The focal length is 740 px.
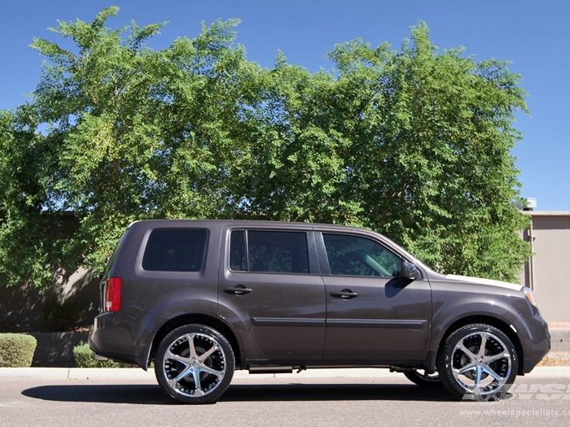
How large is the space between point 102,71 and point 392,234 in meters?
7.42

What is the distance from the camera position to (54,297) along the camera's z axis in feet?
72.1

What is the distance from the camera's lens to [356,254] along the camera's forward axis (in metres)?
8.42

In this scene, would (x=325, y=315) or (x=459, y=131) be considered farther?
(x=459, y=131)

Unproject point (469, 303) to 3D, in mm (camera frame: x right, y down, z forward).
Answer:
(2028, 994, 8174)

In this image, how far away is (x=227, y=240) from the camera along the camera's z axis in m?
8.27

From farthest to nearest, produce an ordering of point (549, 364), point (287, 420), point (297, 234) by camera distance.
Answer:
point (549, 364) → point (297, 234) → point (287, 420)

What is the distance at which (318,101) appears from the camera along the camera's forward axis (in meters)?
16.7

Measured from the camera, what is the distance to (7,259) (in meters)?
17.4

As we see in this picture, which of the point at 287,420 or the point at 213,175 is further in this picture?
the point at 213,175

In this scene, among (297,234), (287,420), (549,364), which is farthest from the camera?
(549,364)

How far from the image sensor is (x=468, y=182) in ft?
55.9

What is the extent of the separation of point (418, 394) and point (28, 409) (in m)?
4.51

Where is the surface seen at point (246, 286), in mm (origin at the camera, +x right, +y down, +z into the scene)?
(-417, 790, 8015)

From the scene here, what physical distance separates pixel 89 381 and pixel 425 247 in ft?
26.1

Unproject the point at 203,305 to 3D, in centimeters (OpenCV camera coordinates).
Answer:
(-87, 98, 789)

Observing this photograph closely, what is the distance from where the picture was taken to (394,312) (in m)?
8.10

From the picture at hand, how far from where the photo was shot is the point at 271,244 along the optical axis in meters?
8.42

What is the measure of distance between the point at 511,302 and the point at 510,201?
10347mm

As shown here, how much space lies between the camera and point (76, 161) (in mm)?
15683

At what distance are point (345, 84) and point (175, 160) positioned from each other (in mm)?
4106

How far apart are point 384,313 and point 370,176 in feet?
28.8

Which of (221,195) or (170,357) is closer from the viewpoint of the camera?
(170,357)
